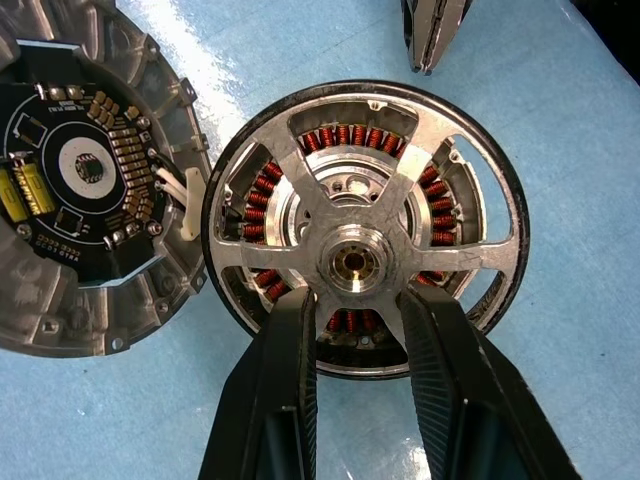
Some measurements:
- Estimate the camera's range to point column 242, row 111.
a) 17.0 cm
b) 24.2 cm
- a) 17.0 cm
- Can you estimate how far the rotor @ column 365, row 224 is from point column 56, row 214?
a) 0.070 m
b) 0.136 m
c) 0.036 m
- a) 0.070 m
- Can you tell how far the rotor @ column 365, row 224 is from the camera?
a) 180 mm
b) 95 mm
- b) 95 mm
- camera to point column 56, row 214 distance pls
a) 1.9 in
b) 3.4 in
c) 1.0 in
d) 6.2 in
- b) 3.4 in
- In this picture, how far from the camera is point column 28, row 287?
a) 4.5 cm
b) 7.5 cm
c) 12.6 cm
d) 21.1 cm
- b) 7.5 cm
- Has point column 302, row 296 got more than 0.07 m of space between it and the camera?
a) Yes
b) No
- a) Yes
